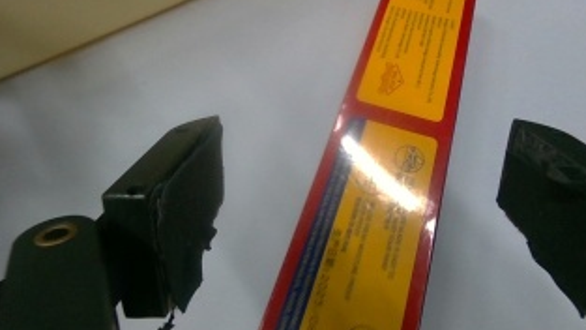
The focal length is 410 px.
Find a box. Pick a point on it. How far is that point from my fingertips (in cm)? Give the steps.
Where the fingertips would meet: pixel (353, 149), depth ≈ 11.2 cm
Box: pixel (345, 304), depth ≈ 14.0 cm
Forward = object depth - fingertip depth = 14.0 - 11.2 = 2.8 cm
Right of the fingertips ≈ -0.1 cm
Down from the fingertips ≈ 5.5 cm
Straight-line distance = √(forward² + right² + down²) = √(2.8² + (-0.1)² + 5.5²) = 6.2 cm
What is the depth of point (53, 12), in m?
0.231
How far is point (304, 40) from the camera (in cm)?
28.1
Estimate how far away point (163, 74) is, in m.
0.257
